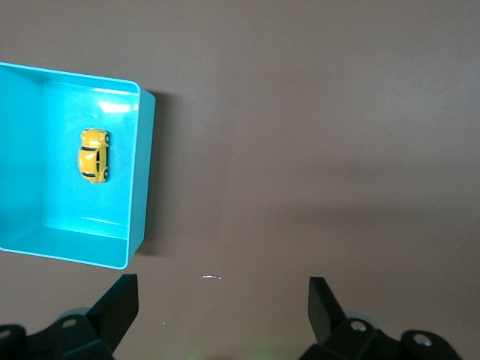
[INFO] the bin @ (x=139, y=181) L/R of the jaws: Left.
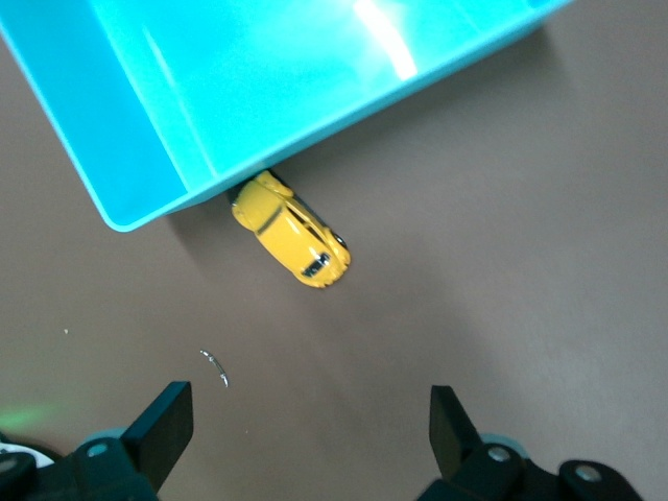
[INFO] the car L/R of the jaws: Left.
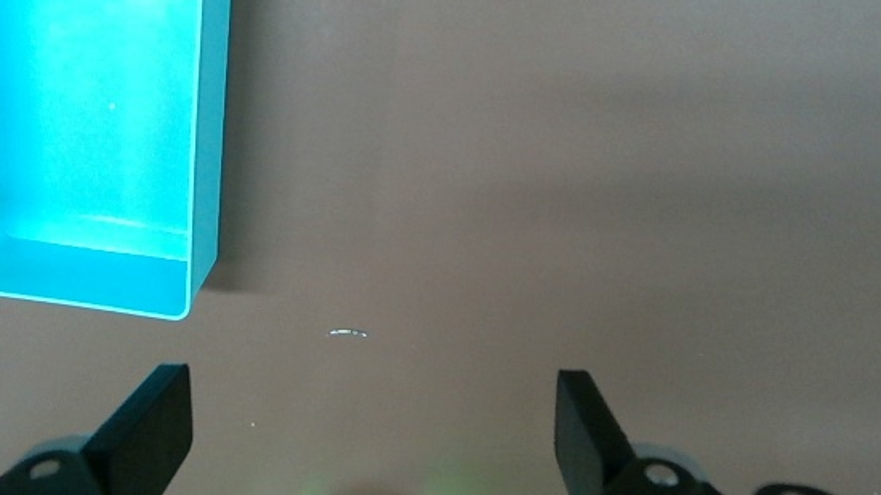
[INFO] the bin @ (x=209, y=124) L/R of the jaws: Left.
